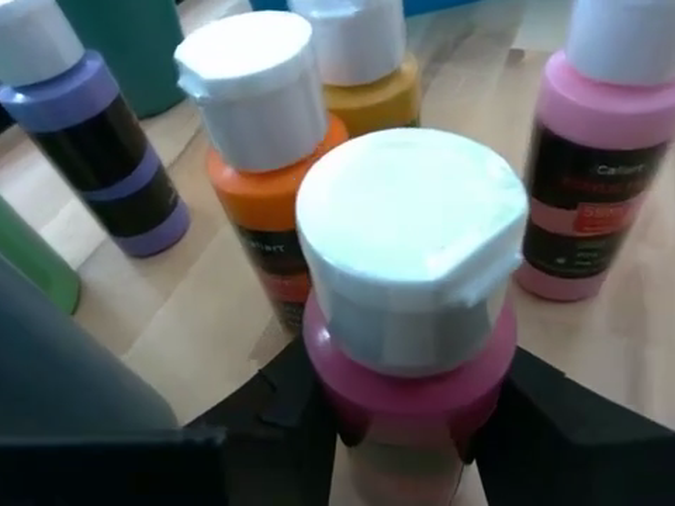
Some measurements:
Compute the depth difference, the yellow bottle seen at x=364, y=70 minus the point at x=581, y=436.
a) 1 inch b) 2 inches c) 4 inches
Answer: b)
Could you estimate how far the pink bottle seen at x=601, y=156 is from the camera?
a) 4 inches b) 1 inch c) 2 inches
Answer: a)
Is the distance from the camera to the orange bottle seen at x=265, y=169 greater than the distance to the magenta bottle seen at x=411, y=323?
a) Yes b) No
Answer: a)
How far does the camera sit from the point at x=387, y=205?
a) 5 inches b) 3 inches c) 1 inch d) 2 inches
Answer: d)
